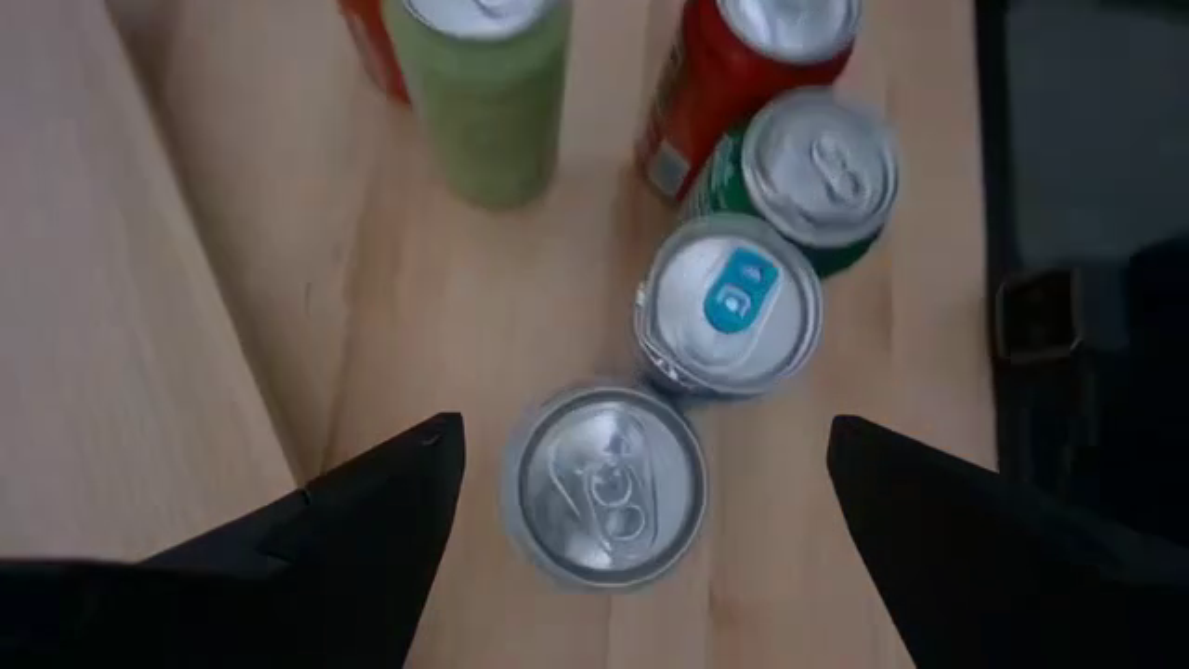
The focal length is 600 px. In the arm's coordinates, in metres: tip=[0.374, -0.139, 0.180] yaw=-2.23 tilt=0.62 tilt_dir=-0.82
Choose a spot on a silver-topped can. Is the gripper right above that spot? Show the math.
Silver-topped can: pixel (608, 487)
Going straight down, the gripper lands at: (609, 466)
Offset right in the picture ≈ -0.001 m
Offset up in the picture ≈ -0.006 m
Picture right, in the arm's axes = (cos(yaw), sin(yaw)) = (cos(-2.23), sin(-2.23)) = (-0.612, -0.790)
Picture up, in the arm's axes = (-sin(yaw), cos(yaw)) = (0.790, -0.612)
Move = offset right × picture right + offset up × picture up = -0.001 × (-0.612, -0.790) + (-0.006) × (0.790, -0.612) = (-0.004, 0.004) m
New position = tip + move = (0.374, -0.139) + (-0.004, 0.004) = (0.370, -0.135) m
Distance to move = √((-0.004)² + 0.004²) = 0.006 m
Lined up (within 0.02 m)? 0.006 < 0.02, so yes
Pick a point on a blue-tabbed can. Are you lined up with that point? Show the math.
Blue-tabbed can: pixel (731, 305)
Going straight down, the gripper lands at: (609, 466)
Offset right in the picture ≈ 0.031 m
Offset up in the picture ≈ 0.043 m
Picture right, in the arm's axes = (cos(yaw), sin(yaw)) = (cos(-2.23), sin(-2.23)) = (-0.612, -0.790)
Picture up, in the arm's axes = (-sin(yaw), cos(yaw)) = (0.790, -0.612)
Move = offset right × picture right + offset up × picture up = 0.031 × (-0.612, -0.790) + 0.043 × (0.790, -0.612) = (0.015, -0.051) m
New position = tip + move = (0.374, -0.139) + (0.015, -0.051) = (0.389, -0.190) m
Distance to move = √(0.015² + (-0.051)²) = 0.053 m
Lined up (within 0.02 m)? 0.053 ≥ 0.02, so no
